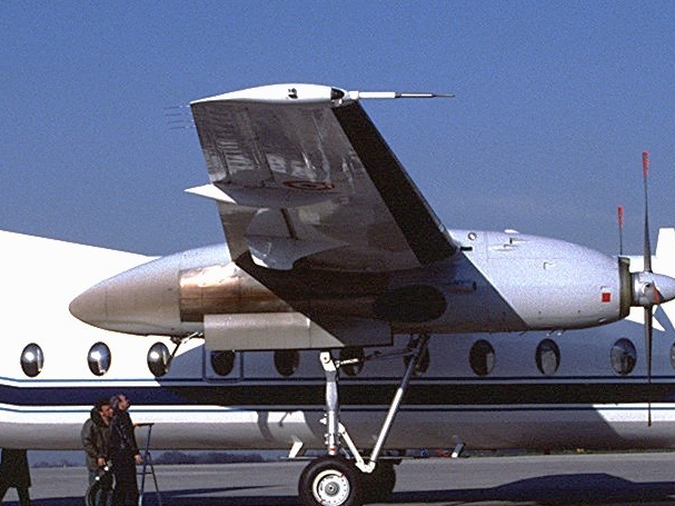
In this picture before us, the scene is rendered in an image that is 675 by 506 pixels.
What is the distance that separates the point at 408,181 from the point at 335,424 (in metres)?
4.64

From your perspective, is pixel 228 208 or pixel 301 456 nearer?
pixel 228 208

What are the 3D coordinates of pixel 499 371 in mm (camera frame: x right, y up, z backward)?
(2364, -1735, -22174)

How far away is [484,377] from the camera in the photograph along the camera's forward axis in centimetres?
2215

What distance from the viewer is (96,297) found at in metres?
21.1

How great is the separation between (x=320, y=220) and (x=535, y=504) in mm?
6344

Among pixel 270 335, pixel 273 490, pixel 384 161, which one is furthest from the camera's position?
pixel 273 490

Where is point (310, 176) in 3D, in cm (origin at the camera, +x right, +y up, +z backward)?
(-31, 89, -1796)

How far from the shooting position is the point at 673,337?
22301 mm

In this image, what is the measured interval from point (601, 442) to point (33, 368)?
839 centimetres

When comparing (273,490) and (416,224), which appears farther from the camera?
(273,490)

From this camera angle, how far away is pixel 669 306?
22.5 m

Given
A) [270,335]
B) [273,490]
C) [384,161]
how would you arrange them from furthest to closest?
[273,490]
[270,335]
[384,161]

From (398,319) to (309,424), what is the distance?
258 cm

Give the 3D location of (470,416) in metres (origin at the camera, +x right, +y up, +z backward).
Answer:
(1.94, -2.38, -22.12)

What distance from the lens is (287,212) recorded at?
18.9 meters

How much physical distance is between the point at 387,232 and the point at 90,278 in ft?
18.4

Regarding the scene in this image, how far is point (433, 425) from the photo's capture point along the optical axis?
72.7 ft

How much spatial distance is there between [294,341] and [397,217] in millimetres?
2968

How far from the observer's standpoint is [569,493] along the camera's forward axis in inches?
1012

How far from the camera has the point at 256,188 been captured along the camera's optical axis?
18.3 meters

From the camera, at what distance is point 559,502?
75.4 feet
